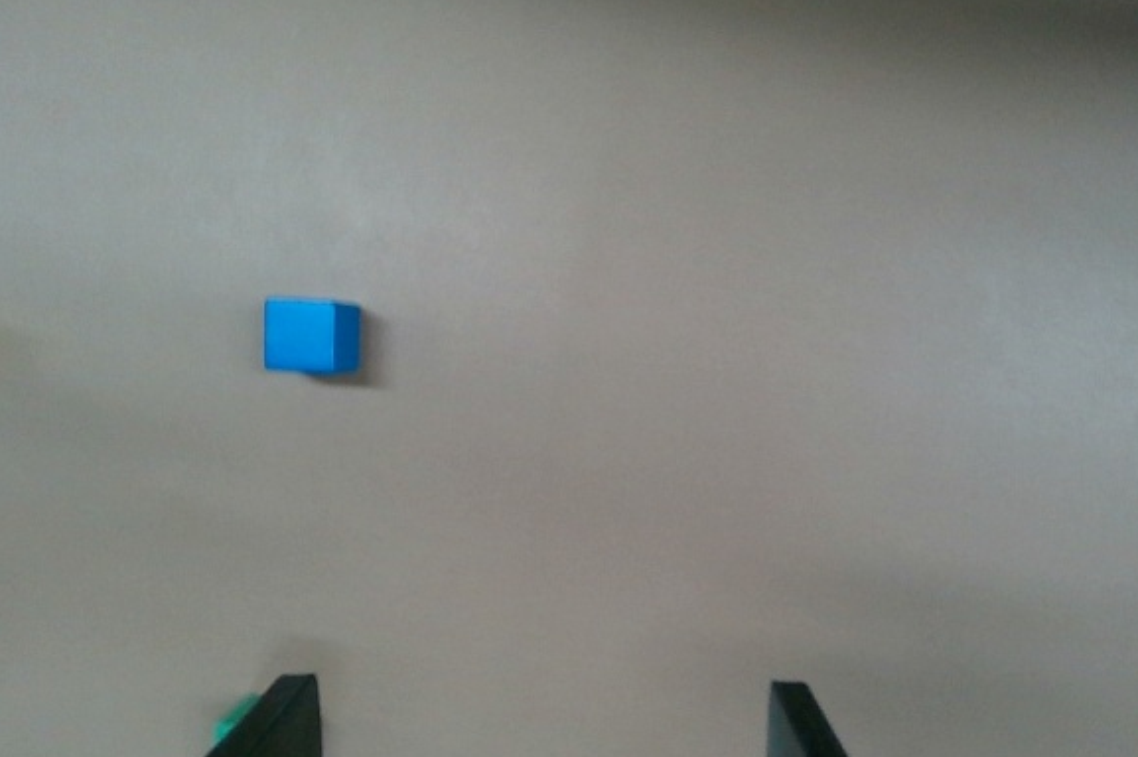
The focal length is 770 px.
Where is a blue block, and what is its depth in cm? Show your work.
Pixel: (310, 334)
Endpoints: (265, 336), (359, 336)
Size in pixels = 359 - 265 = 94 px
Physical size ≈ 6.3 cm
Distance from the camera = focal length × physical size / size in pixels = 770 × 6.3 / 94 = 51.6 cm
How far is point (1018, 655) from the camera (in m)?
0.57
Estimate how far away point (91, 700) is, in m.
0.60
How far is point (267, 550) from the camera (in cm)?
58.6
